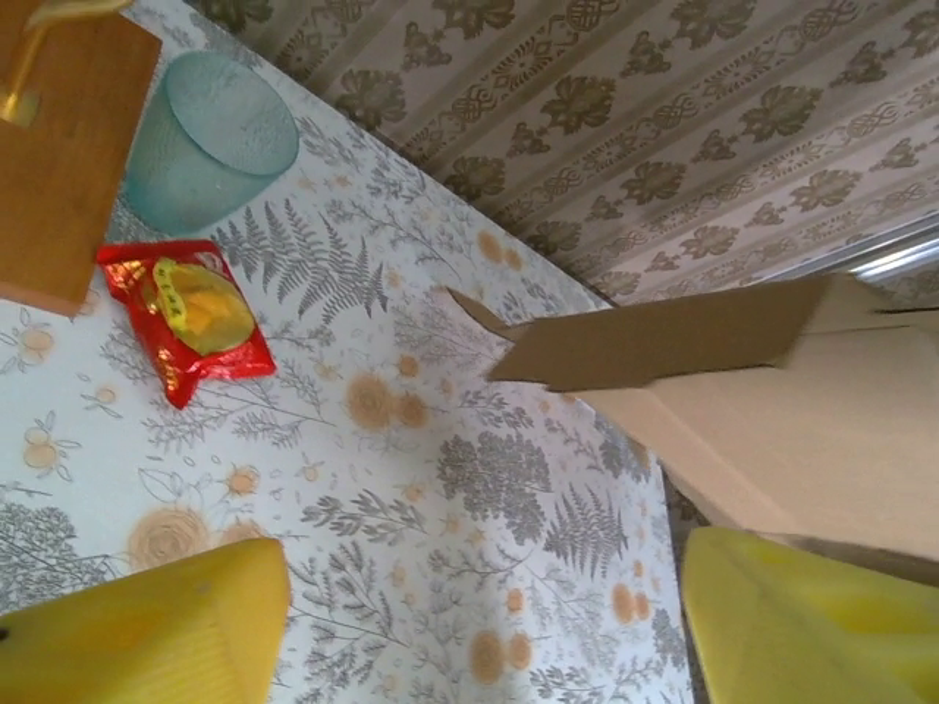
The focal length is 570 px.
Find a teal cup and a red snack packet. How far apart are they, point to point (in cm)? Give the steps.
Teal cup: pixel (216, 140), depth ≈ 32.3 cm
Red snack packet: pixel (194, 323), depth ≈ 33.1 cm
Gap across the image ≈ 10.5 cm
Depth gap = 33.1 - 32.3 = 0.8 cm
Straight-line distance = √(gap across the image² + depth gap²) = √(10.5² + 0.8²) = 10.5 cm
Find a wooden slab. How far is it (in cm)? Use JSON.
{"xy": [63, 162], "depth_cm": 31.6}
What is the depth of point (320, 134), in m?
0.50
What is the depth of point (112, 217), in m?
0.34
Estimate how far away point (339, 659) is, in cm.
35.9
